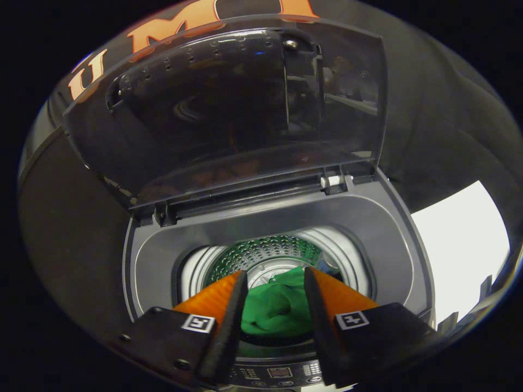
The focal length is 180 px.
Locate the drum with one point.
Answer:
(265, 256)

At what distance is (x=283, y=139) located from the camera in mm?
180

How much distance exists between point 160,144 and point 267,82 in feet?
0.42

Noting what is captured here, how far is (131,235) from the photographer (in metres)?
0.22

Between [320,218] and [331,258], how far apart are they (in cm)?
9.1

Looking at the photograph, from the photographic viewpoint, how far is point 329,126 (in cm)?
16.9

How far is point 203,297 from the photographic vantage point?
9.1cm

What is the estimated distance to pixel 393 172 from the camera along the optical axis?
0.82 m

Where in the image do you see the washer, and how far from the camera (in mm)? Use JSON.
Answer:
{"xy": [270, 218], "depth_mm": 233}

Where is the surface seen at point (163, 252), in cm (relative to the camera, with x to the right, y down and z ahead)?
(-15.8, 10.1, 24.1)

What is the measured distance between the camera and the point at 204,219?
0.23 m

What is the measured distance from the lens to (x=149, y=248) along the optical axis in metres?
0.22

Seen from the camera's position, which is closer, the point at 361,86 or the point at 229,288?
the point at 229,288

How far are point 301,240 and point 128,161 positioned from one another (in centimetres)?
28.9

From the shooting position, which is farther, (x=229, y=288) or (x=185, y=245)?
(x=185, y=245)

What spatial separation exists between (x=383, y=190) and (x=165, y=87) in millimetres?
285

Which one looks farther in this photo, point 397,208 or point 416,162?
point 416,162

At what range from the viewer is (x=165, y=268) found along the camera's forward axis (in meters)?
0.23

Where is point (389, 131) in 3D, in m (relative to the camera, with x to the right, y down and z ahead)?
(0.616, -0.380, 0.656)
